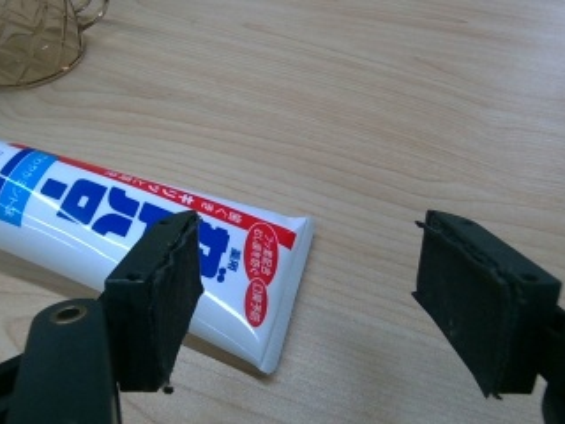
What is the depth value of the cup at [13, 41], in inches? 8.0 inches
In this photo, does the point at [205, 174] lie less than 3.2 inches from the point the shot was taken from? Answer yes or no. no
Tell me if the point at [267, 94] is beyond 20 inches from the camera. Answer yes or no. no
Can you tell how much farther the camera is from the point at [237, 274] than from the point at [154, 315], in inches? 2.5 inches
